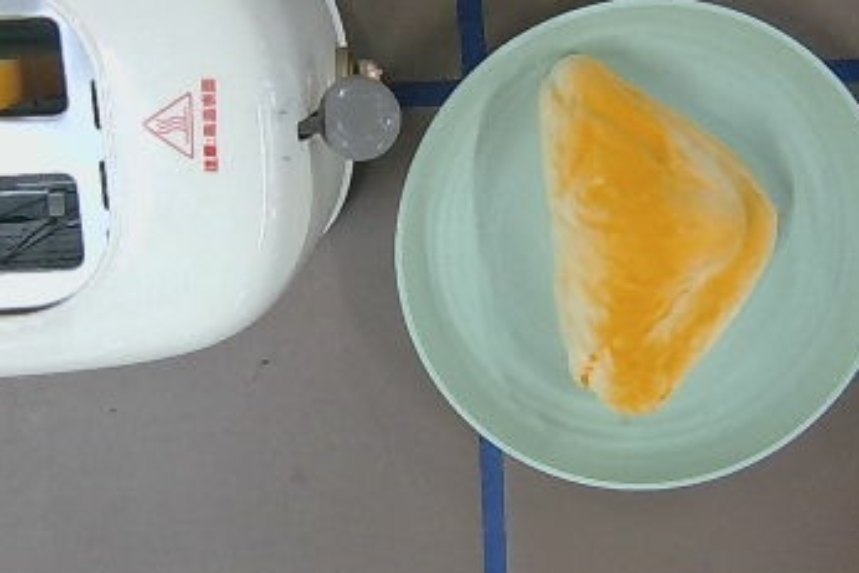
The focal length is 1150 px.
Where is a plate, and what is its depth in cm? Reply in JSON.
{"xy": [470, 219], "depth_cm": 47.0}
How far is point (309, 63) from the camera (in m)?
0.336
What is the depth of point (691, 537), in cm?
50.6
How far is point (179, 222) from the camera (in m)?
0.312
